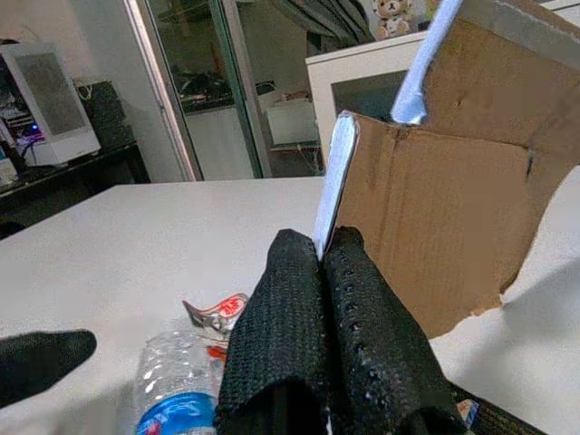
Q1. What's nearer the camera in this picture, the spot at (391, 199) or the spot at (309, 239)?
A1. The spot at (309, 239), it seems.

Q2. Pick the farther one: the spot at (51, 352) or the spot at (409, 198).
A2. My answer is the spot at (51, 352).

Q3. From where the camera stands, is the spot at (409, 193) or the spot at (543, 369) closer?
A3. The spot at (409, 193) is nearer.

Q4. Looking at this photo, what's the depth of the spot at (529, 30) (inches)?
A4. It's 5.0in away.

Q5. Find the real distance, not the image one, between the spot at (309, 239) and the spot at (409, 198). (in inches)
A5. Just about 2.4in.

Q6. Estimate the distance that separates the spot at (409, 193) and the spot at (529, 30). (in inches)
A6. Around 2.8in.

